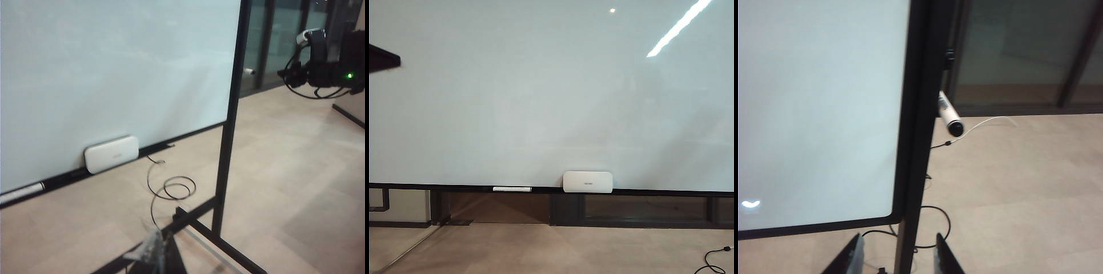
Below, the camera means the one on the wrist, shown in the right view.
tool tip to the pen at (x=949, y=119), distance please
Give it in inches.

6.7 in

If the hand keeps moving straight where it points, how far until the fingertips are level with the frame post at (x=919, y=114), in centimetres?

18.3 cm

